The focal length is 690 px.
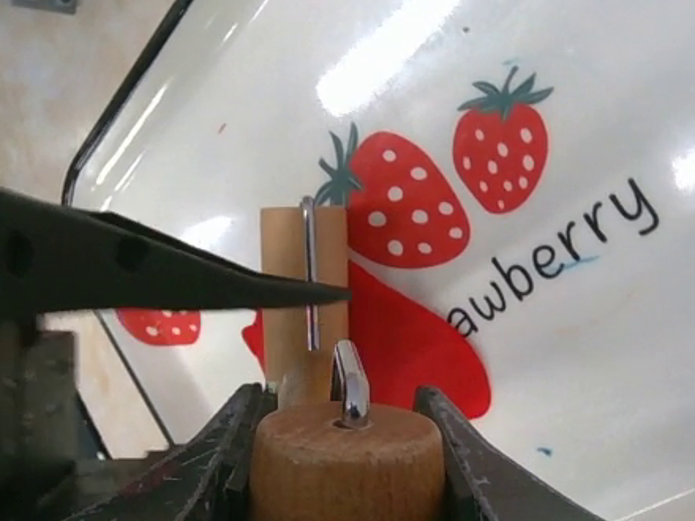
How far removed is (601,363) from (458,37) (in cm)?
11.2

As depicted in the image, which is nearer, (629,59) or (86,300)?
(86,300)

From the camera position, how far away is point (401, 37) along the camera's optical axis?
0.23 m

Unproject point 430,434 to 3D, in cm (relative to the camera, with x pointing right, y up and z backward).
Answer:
(1.3, -2.7, -10.2)

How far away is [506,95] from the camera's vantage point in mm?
214

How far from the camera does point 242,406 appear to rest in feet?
0.43

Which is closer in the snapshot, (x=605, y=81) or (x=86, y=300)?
(x=86, y=300)

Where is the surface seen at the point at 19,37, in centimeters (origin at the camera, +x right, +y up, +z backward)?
(-16.7, 11.3, -35.8)

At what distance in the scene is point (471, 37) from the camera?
0.714ft

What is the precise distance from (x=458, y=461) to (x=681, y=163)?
129 mm

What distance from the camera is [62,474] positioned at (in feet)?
0.62

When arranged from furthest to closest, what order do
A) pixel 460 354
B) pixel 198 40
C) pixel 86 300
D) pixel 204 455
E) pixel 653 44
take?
pixel 198 40 > pixel 460 354 > pixel 653 44 > pixel 86 300 > pixel 204 455

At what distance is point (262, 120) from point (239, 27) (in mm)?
37

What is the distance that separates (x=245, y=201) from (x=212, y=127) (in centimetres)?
3.4

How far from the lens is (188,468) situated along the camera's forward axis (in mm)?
95

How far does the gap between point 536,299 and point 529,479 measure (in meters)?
0.13

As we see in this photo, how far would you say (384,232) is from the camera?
246 millimetres

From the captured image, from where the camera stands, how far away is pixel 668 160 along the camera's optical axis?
0.19m

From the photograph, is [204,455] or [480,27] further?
[480,27]

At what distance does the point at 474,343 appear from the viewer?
0.23 metres

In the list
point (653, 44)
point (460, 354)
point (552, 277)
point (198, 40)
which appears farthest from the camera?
point (198, 40)

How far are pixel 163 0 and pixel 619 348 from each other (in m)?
0.23

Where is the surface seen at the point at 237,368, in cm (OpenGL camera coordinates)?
(-4.8, -4.8, -30.2)
